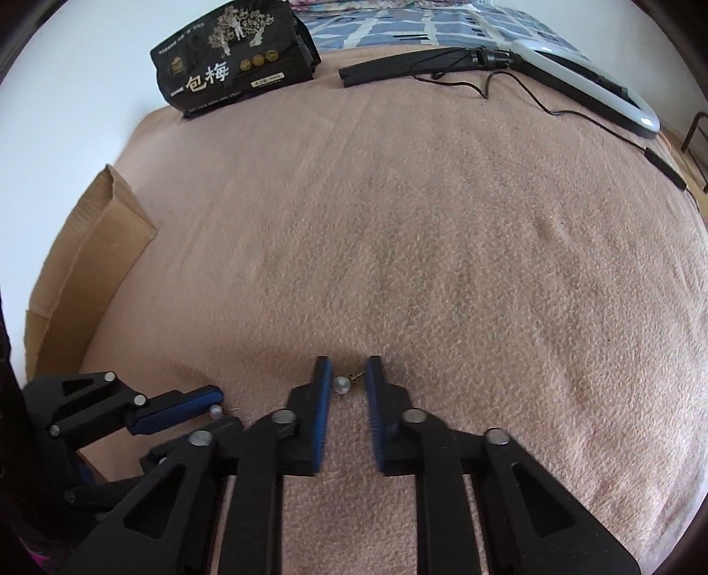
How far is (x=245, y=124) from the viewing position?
0.248 metres

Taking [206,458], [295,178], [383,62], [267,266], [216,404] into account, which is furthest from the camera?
[383,62]

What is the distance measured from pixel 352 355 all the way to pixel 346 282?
1.50 inches

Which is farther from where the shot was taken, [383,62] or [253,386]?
[383,62]

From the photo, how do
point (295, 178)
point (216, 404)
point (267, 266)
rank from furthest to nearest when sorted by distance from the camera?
point (295, 178) > point (267, 266) > point (216, 404)

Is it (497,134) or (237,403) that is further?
(497,134)

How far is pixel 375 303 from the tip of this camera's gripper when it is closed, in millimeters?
35

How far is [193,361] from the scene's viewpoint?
0.480 ft

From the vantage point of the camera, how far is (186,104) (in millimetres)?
284

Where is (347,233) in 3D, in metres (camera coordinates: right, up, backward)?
(-0.001, 0.035, -0.155)

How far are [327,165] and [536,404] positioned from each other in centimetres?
19.7

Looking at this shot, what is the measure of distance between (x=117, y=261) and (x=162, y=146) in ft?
0.806

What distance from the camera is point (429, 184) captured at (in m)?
0.155

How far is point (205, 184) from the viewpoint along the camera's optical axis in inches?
8.50

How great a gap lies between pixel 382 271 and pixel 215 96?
0.367 meters

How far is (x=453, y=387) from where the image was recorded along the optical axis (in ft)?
0.361

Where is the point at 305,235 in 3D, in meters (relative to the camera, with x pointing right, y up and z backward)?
(-0.026, 0.036, -0.162)

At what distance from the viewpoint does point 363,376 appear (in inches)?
4.79

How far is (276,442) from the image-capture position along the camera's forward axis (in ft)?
0.220

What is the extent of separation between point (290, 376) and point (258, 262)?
7.5cm

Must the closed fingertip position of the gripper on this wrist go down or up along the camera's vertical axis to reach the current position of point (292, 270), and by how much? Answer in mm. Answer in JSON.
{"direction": "up", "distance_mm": 50}

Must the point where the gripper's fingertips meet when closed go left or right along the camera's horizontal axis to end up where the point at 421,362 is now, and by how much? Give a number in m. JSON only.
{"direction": "right", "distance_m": 0.032}

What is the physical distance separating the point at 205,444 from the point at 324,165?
18.5 cm

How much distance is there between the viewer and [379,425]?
0.253 feet

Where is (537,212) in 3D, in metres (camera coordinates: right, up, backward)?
(0.114, 0.049, -0.131)

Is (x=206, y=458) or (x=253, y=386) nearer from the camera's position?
(x=206, y=458)

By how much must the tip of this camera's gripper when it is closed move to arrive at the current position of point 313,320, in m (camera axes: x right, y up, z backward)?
(-0.019, 0.023, -0.009)
